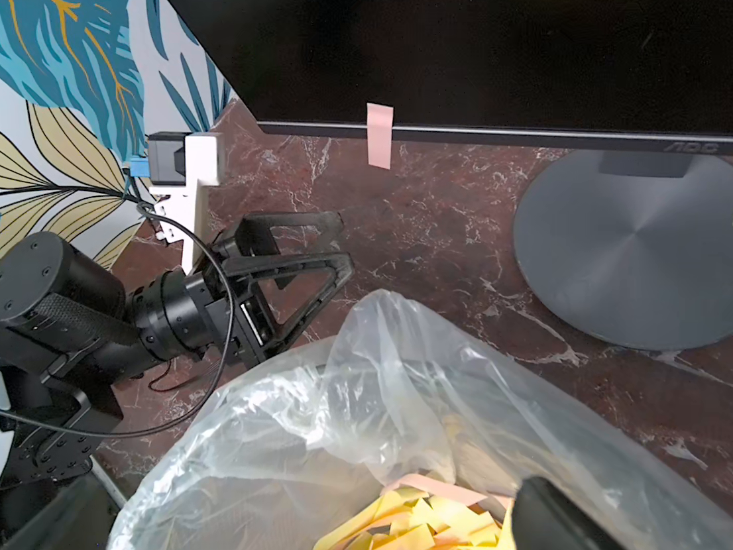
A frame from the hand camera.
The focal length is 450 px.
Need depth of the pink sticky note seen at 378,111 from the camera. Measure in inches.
13.0
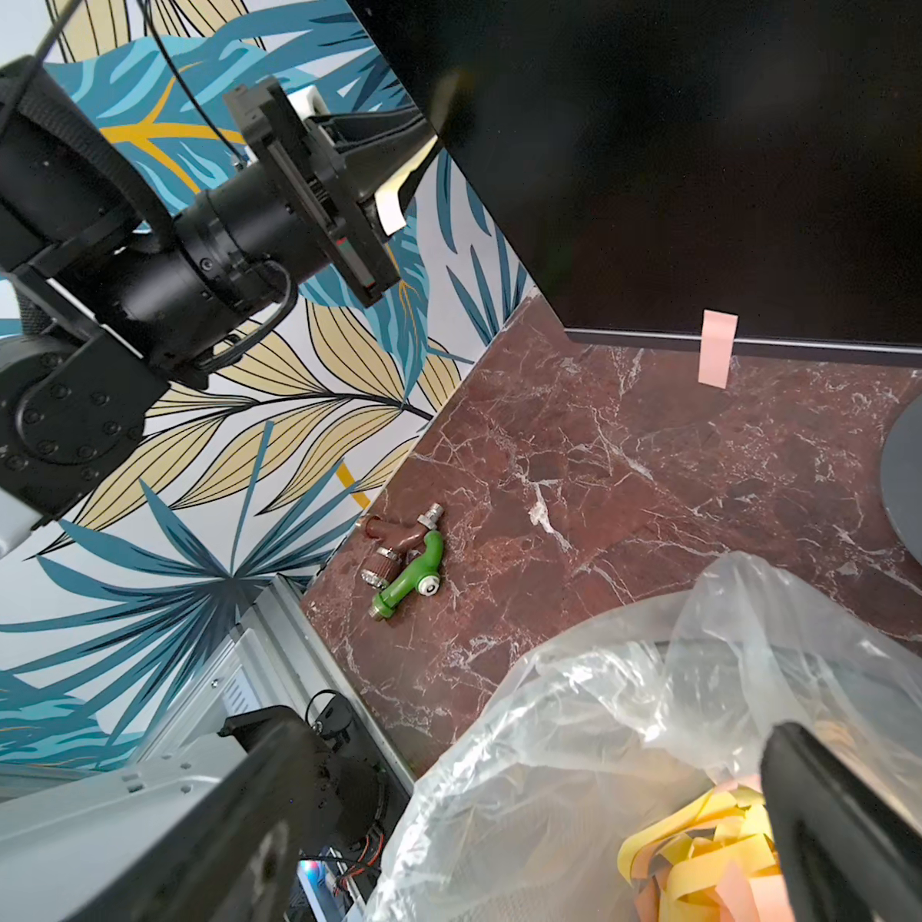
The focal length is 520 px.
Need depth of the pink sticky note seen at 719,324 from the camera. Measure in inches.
12.4
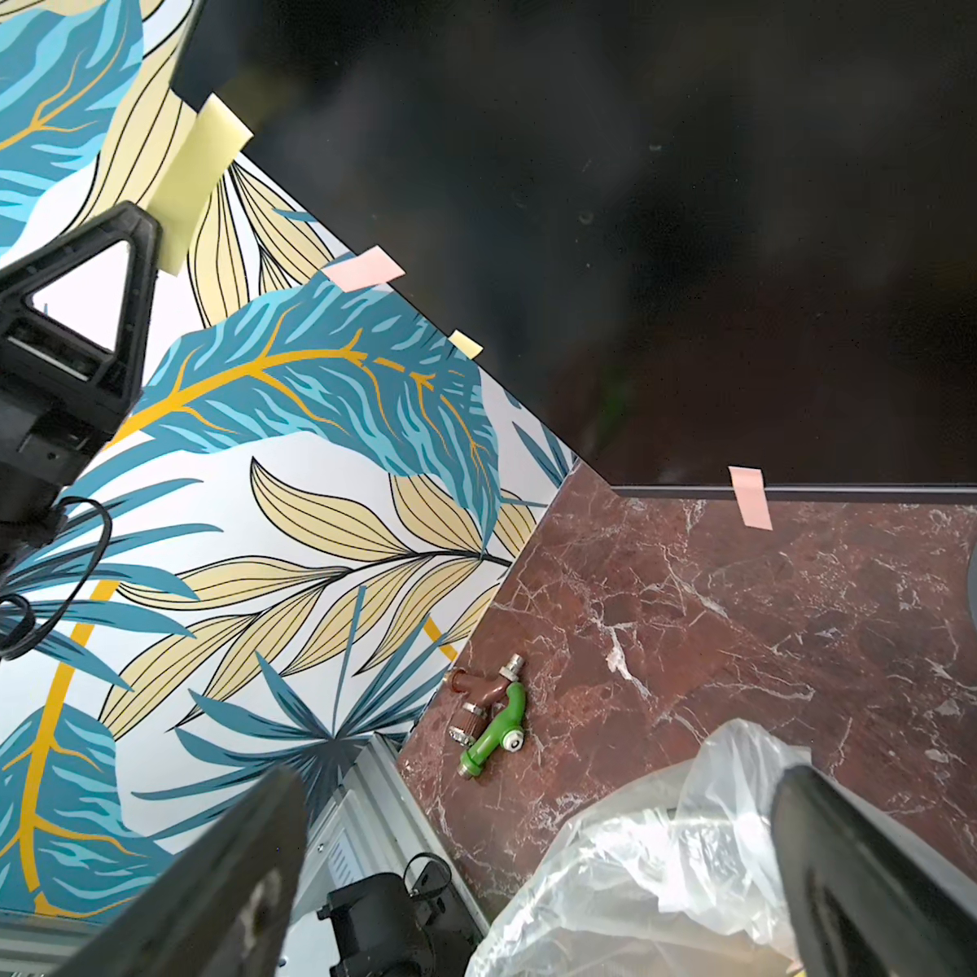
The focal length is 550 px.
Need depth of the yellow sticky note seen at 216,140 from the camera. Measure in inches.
9.9
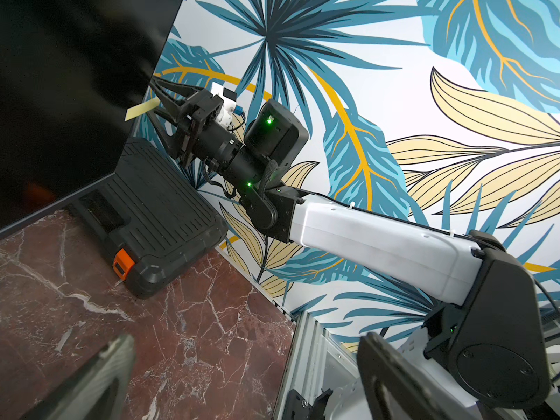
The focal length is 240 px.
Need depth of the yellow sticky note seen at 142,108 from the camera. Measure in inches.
13.0
